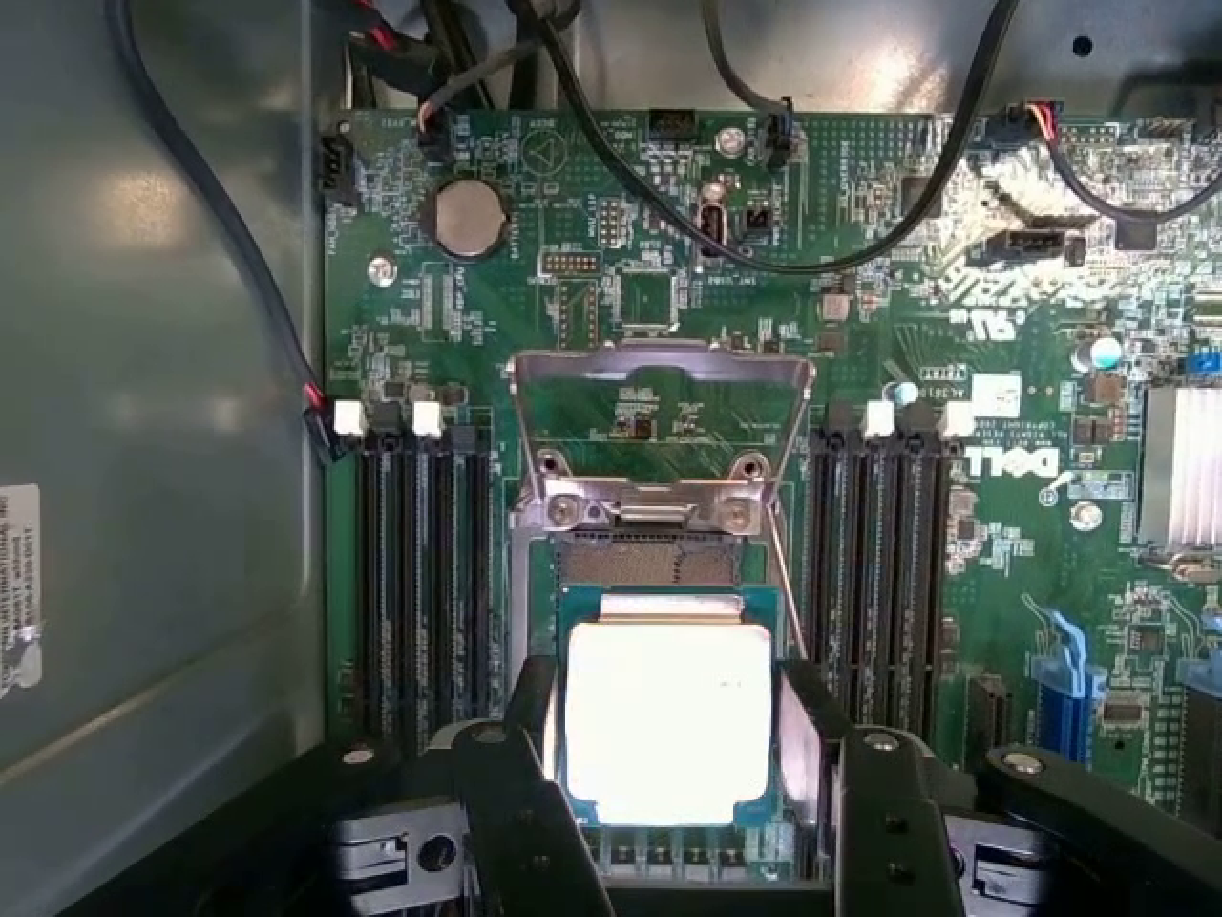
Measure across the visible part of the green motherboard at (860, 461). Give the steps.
Real span ~ 21.4 cm
Endpoints: (359, 453), (1140, 467)
Span in the image = sqrt((1140 - 359)**2 + (467 - 453)**2) = 781 px
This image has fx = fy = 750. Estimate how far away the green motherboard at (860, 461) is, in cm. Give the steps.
Depth = focal length * real span / span in the image = 750 * 21.4 / 781 = 20.6 cm
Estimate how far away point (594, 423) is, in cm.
20.8
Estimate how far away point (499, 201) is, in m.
0.201
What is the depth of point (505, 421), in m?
0.209
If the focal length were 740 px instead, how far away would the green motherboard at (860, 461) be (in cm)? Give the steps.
Depth = focal length * real span / span in the image = 740 * 21.4 / 781 = 20.3 cm
